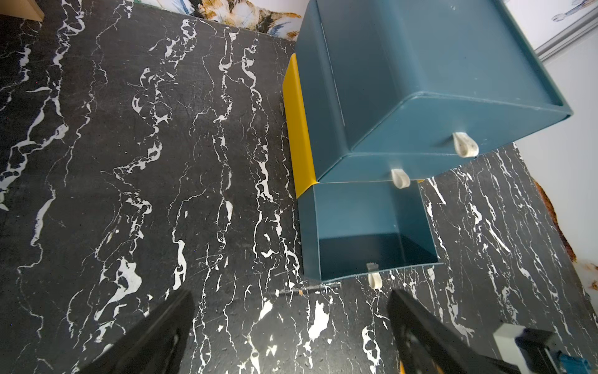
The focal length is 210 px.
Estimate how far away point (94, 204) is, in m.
0.247
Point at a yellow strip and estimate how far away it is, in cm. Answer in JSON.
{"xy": [302, 160], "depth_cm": 28.6}
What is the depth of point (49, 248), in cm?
22.2
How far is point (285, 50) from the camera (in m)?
0.425
